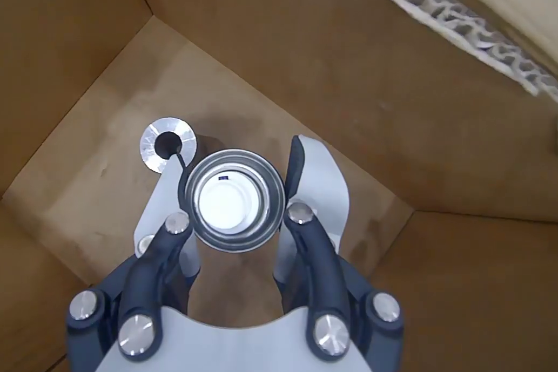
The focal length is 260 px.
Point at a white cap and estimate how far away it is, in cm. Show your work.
Pixel: (229, 199)
Edges: (207, 224), (251, 180)
Apparent size = sqrt((251 - 207)^2 + (224 - 180)^2) = 62 px
Actual size: about 2.3 cm
Distance from the camera = focal length * actual size / apparent size = 260 * 2.3 / 62 = 9.6 cm
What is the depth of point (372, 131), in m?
0.15
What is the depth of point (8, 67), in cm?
15.8
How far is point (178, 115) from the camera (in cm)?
23.0
